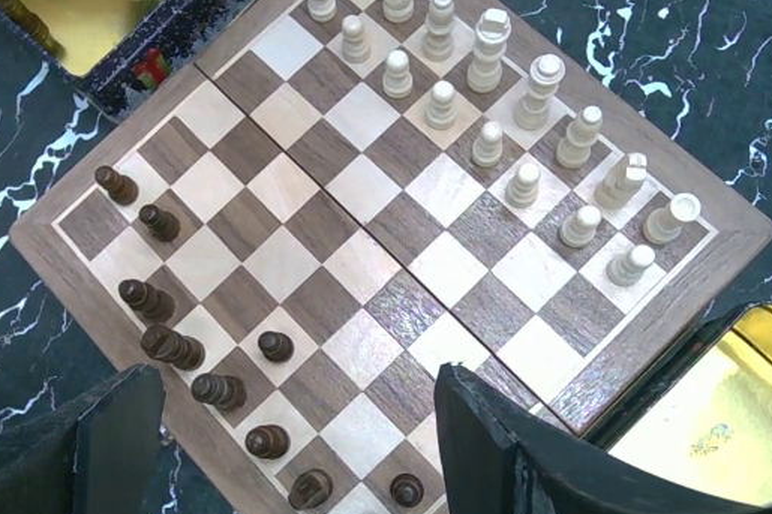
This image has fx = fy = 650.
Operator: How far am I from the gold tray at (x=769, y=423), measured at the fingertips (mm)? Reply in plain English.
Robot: The straight-line distance between the gripper tips and the gold tray at (x=769, y=423) is 280 millimeters.
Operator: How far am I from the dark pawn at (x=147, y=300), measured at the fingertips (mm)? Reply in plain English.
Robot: The straight-line distance between the gripper tips and the dark pawn at (x=147, y=300) is 184 millimeters.
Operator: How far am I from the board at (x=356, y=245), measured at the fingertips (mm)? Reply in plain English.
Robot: The straight-line distance between the gripper tips and the board at (x=356, y=245) is 193 millimeters.
